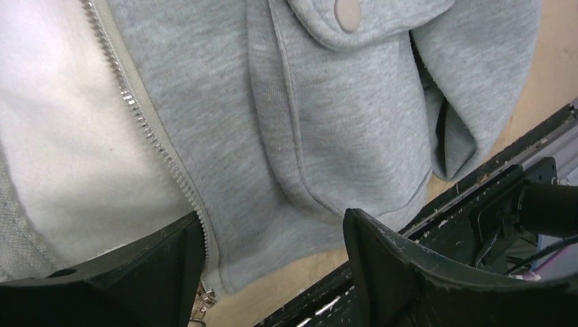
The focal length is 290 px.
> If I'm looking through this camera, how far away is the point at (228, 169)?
5.3 inches.
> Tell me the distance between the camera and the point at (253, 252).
6.6 inches.
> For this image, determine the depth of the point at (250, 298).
8.1 inches.
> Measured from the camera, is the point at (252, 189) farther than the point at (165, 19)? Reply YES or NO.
YES.
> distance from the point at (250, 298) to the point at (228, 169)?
4.6 inches.
